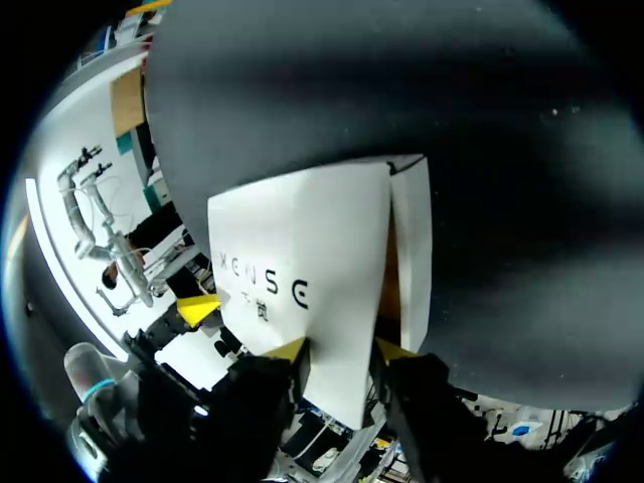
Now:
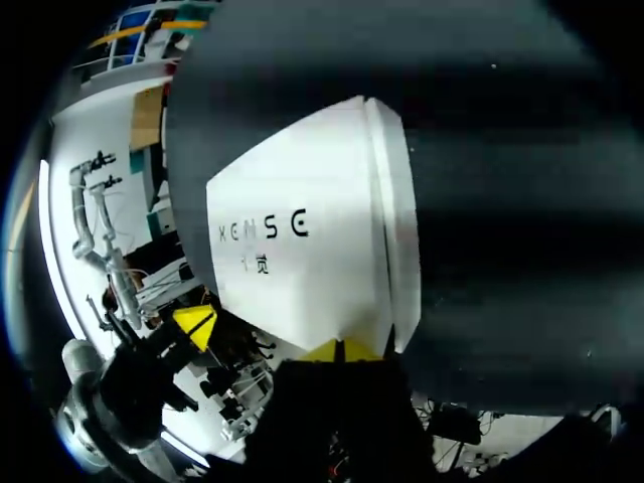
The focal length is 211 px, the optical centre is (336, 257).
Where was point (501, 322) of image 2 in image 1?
[492, 343]
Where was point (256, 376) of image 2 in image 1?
hidden
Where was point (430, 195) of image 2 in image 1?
[446, 242]
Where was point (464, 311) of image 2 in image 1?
[462, 331]
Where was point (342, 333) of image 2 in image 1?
hidden
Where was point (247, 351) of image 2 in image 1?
hidden
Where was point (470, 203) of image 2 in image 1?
[484, 257]
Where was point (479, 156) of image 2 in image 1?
[506, 216]
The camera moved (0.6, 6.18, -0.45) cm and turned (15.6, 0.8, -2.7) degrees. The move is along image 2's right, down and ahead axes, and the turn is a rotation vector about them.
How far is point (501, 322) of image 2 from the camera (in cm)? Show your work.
In image 1: (492, 343)
Lens distortion: too large to triangulate
Depth ≈ 10.8 cm
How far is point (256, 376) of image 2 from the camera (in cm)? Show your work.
In image 1: hidden, so can't triangulate
Depth ≈ 288.9 cm
